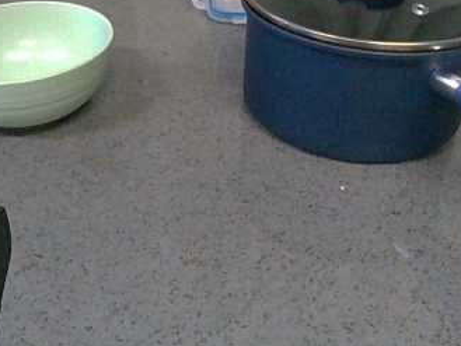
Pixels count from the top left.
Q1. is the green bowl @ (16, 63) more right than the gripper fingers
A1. no

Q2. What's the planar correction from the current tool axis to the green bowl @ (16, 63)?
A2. 142 millimeters left / 130 millimeters down

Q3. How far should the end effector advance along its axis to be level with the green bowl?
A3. approximately 324 millimeters

